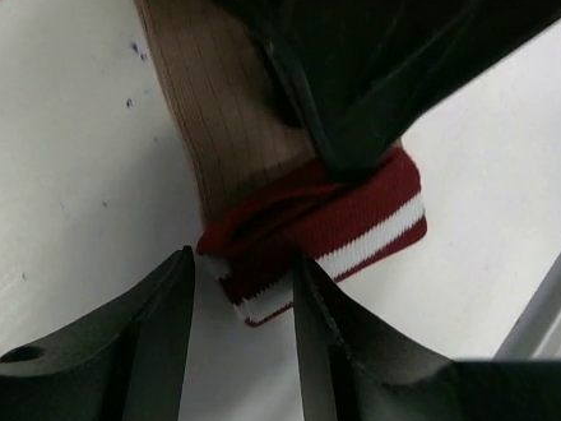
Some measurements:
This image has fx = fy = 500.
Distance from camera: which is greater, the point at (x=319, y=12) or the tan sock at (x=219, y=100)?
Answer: the tan sock at (x=219, y=100)
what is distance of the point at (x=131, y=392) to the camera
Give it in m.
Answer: 0.082 m
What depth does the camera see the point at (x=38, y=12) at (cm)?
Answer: 13.7 cm
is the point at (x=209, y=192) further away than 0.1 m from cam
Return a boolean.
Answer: true
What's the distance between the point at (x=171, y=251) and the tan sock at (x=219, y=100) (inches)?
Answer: 1.9 in
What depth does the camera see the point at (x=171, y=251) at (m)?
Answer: 0.153 m
